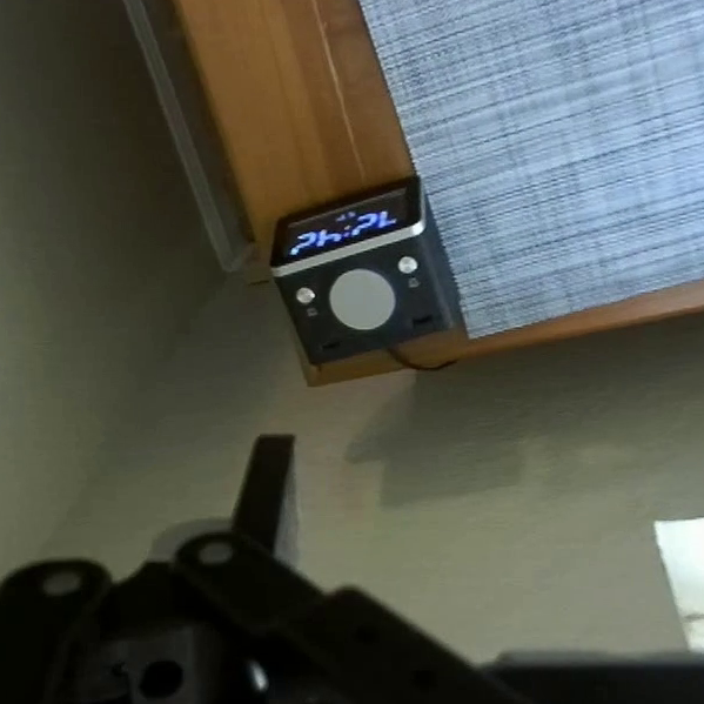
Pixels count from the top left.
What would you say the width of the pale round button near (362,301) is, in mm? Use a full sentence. The width of the pale round button near (362,301) is 40 mm.
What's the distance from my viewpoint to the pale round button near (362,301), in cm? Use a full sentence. Along the camera's viewing axis, the pale round button near (362,301) is 51.7 cm out.
